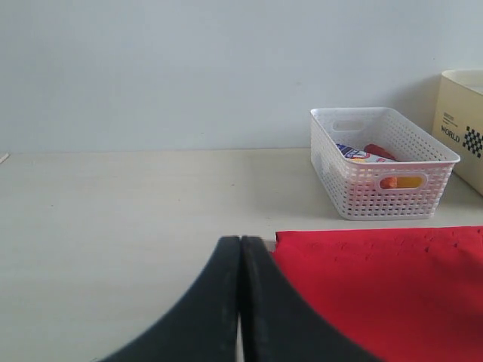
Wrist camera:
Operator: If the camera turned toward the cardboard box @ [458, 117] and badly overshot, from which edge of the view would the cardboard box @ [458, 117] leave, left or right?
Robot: left
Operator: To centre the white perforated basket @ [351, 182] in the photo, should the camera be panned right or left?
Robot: right
